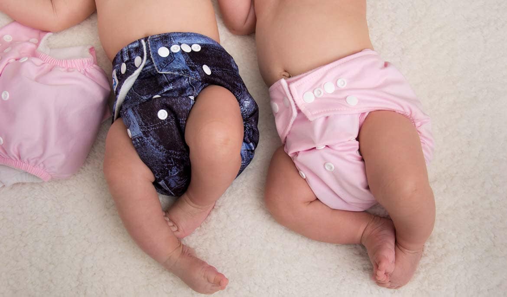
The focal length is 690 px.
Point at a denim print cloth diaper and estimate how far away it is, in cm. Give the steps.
Position in the image: (172, 99)
Edge pixels: (172, 34), (178, 195)
Size in the image = √((178 − 172)² + (195 − 34)²) = 161 px
Real size ≈ 22.5 cm
Distance = focal length × real size / size in the image = 690 × 22.5 / 161 = 96.4 cm
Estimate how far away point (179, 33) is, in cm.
97.8
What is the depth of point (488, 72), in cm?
108.0
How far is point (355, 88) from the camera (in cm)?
94.9
